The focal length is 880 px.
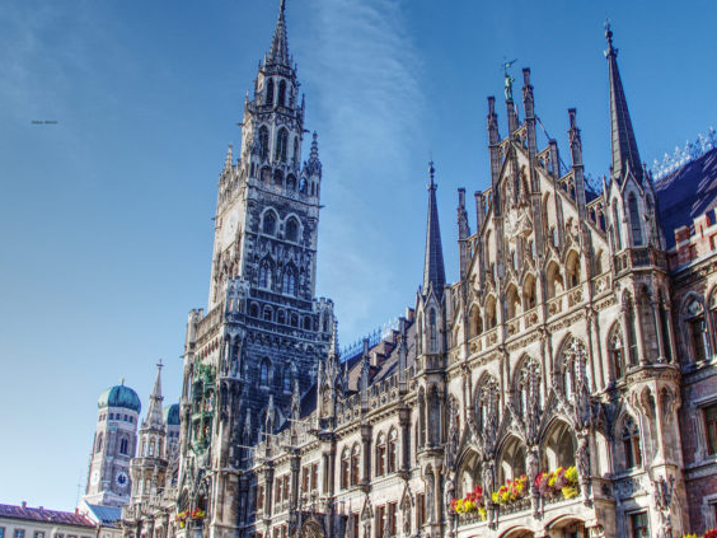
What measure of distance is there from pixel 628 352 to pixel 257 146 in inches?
1918

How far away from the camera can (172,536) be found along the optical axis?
203ft

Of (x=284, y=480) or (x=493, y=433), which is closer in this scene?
(x=493, y=433)

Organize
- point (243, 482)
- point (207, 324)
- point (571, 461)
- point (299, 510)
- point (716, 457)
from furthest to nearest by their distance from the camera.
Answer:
point (207, 324) > point (243, 482) > point (299, 510) > point (571, 461) > point (716, 457)

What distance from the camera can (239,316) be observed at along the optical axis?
65113 mm

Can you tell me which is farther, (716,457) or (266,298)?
(266,298)

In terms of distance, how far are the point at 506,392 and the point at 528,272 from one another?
5.14m

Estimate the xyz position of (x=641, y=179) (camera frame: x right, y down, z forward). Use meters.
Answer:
(10.68, -3.35, 33.24)

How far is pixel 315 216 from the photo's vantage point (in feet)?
243

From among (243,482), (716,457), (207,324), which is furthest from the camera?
(207,324)

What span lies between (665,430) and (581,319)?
20.1 ft

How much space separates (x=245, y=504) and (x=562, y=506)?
101 ft

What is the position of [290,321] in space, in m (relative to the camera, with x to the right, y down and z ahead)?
(-5.27, 4.06, 68.11)

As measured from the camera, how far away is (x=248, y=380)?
6353cm

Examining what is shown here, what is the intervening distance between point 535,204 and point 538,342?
627 centimetres

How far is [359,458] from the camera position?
46.9 m

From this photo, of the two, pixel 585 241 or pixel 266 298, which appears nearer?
pixel 585 241

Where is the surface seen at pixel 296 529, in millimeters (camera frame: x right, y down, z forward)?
(-3386, 14291, 47833)

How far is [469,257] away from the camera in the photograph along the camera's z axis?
4097 cm

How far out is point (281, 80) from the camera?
79177 mm

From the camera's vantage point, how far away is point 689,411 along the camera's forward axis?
2924 cm

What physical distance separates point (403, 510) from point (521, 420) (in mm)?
9978

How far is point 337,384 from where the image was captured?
52.3m
